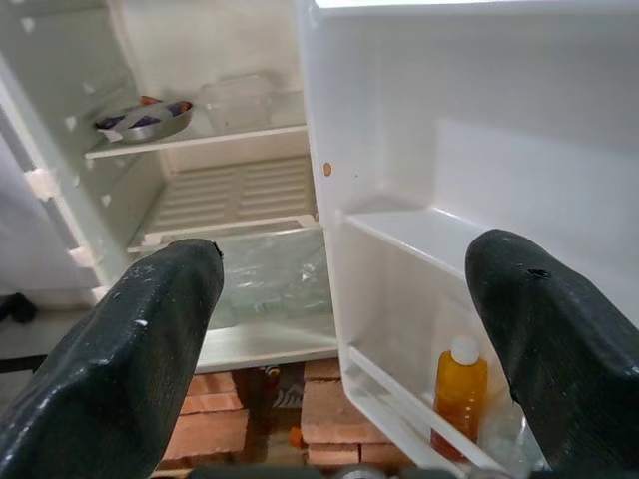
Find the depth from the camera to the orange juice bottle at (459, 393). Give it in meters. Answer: 0.453 m
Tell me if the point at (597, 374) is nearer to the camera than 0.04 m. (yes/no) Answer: no
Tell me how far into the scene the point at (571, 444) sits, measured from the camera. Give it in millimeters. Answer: 65 mm
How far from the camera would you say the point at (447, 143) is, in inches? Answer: 14.6 in
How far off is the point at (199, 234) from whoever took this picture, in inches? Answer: 28.0 in
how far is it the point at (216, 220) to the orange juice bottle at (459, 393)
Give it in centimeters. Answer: 48.7 cm
